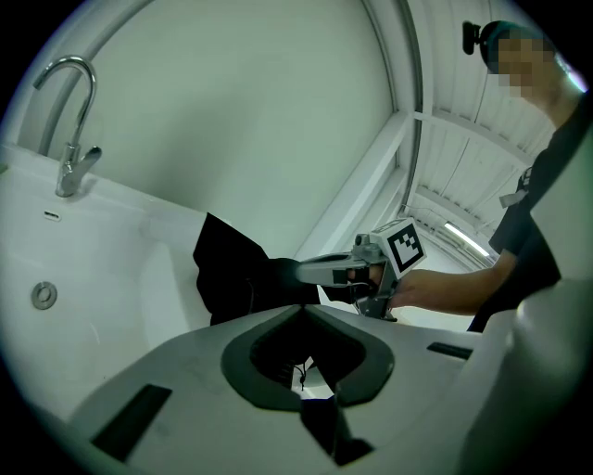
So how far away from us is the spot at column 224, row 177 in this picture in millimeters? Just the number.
513
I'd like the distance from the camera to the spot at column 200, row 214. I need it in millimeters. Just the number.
391
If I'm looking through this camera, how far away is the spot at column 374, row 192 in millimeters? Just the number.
1739
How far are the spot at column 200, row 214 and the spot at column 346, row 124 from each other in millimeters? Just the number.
1023
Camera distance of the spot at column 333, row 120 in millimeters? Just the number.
686
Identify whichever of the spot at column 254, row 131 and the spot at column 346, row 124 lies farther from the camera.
spot at column 346, row 124
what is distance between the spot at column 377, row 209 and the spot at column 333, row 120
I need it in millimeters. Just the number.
1548
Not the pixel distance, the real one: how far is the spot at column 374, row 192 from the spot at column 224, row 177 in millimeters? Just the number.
1874
